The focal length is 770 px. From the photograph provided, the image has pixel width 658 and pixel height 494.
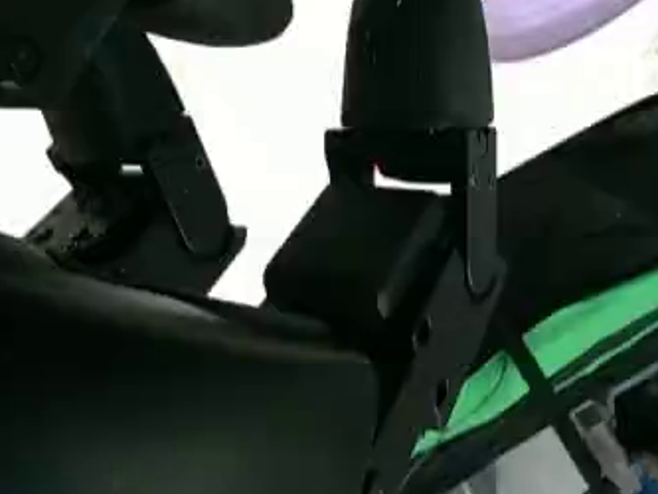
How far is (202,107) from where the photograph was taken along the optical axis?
35.1 cm

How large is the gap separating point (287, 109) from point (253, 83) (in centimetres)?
2.8

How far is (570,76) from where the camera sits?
1.663 feet

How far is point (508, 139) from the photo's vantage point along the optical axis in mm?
541

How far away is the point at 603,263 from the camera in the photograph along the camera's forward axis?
0.795 m

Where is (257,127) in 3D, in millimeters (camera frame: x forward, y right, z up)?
(378, -34, 59)

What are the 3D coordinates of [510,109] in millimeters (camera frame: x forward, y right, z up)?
(505, 122, 93)

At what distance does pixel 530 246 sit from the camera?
2.636 ft

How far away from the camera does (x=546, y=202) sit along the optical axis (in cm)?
81.9

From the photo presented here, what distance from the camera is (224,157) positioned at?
1.272 feet

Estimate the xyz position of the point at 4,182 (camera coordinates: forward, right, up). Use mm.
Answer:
(333, -135, 28)

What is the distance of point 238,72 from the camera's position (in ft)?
1.116

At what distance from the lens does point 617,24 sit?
18.78 inches
